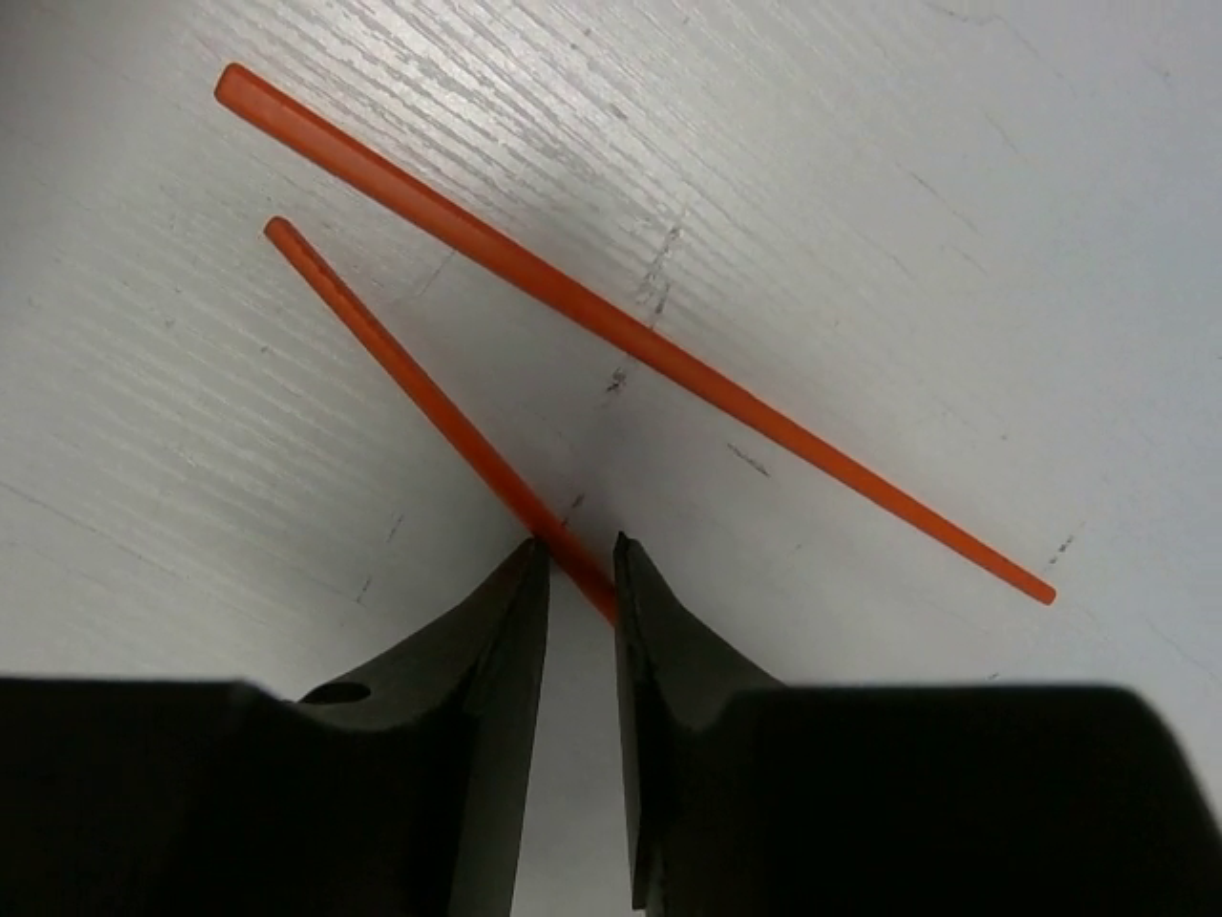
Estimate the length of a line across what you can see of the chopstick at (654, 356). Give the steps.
Real size ≈ 17.7 cm
Edges: (219, 77), (1005, 582)
Size in pixels = √((1005 - 219)² + (582 - 77)²) = 934 px
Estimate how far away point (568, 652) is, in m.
0.155
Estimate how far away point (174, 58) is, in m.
0.115
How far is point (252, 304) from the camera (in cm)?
12.7
